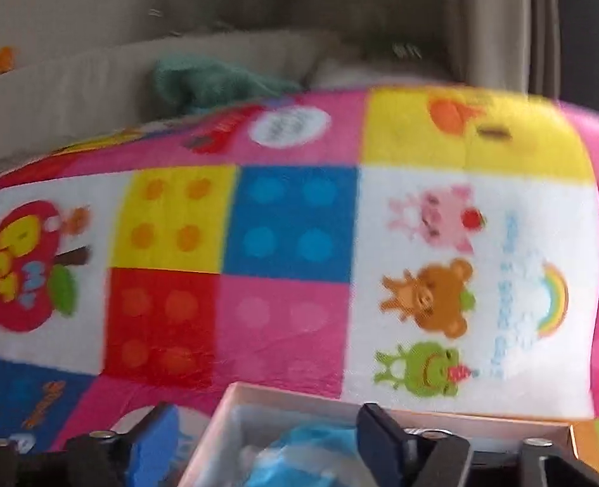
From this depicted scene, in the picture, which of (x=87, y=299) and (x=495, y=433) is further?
(x=87, y=299)

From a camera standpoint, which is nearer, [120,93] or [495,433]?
[495,433]

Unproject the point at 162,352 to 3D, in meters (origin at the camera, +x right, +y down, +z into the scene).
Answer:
(-0.108, 0.085, 0.357)

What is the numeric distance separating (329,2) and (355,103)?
28.36 inches

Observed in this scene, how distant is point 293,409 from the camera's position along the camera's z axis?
245 mm

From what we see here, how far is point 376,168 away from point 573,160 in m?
0.17

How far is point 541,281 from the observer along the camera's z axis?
1.067 ft

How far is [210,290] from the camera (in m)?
0.36

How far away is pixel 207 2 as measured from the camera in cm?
99.5

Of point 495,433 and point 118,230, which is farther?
point 118,230

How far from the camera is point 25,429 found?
0.30m

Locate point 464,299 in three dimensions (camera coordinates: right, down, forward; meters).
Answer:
(0.122, 0.039, 0.332)

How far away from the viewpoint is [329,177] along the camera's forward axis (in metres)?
0.37

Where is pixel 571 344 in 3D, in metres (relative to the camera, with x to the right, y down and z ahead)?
(0.214, 0.072, 0.320)

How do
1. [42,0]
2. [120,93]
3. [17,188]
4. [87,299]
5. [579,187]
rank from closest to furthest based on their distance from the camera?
[579,187]
[87,299]
[17,188]
[120,93]
[42,0]

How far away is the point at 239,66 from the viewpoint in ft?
3.03

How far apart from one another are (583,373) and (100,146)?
1.820 ft

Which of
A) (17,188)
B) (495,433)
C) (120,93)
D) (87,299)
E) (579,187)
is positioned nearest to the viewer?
(495,433)

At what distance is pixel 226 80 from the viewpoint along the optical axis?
2.731 ft

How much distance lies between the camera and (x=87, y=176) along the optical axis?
0.42 metres

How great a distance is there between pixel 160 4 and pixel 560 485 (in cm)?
118.4

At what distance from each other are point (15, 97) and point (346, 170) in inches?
42.69

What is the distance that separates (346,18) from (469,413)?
98.3cm
